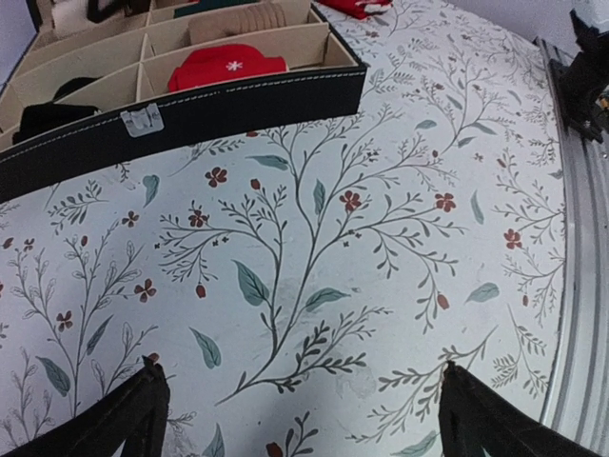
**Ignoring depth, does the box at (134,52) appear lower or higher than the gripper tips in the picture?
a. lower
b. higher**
b

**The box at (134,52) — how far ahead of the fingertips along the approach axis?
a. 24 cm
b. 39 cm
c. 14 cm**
a

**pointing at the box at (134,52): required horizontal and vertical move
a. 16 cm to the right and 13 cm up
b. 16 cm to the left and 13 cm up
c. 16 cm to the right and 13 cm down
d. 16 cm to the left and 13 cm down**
b

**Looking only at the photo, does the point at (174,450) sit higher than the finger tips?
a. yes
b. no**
b

